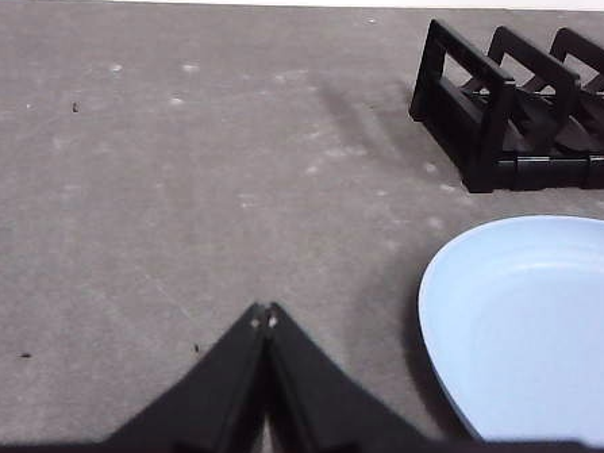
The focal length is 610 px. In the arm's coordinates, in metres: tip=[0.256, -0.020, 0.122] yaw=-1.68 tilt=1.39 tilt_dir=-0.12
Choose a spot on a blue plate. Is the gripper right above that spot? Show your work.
Blue plate: at (565, 341)
Going straight down, the gripper lands: below the image
Error right in the image ≈ 0.149 m
Error up in the image ≈ 0.112 m
Image right, in the arm's axes = (cos(yaw), sin(yaw)) = (cos(-1.68), sin(-1.68)) = (-0.109, -0.994)
Image up, in the arm's axes = (-sin(yaw), cos(yaw)) = (0.994, -0.109)
Move = error right * image right + error up * image up = 0.149 * (-0.109, -0.994) + 0.112 * (0.994, -0.109) = (0.095, -0.160) m
Target = tip + move = (0.256, -0.020) + (0.095, -0.160) = (0.351, -0.180) m
Length of the move = sqrt(0.095^2 + (-0.160)^2) = 0.186 m
Lined up (within 0.02 m)? 0.186 >= 0.02, so no
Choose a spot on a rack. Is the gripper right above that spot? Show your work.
Rack: at (558, 108)
Going straight down, the gripper lands: below the image
Error right in the image ≈ 0.193 m
Error up in the image ≈ 0.269 m
Image right, in the arm's axes = (cos(yaw), sin(yaw)) = (cos(-1.68), sin(-1.68)) = (-0.109, -0.994)
Image up, in the arm's axes = (-sin(yaw), cos(yaw)) = (0.994, -0.109)
Move = error right * image right + error up * image up = 0.193 * (-0.109, -0.994) + 0.269 * (0.994, -0.109) = (0.246, -0.221) m
Target = tip + move = (0.256, -0.020) + (0.246, -0.221) = (0.502, -0.241) m
Length of the move = sqrt(0.246^2 + (-0.221)^2) = 0.331 m
Lined up (within 0.02 m)? 0.331 >= 0.02, so no
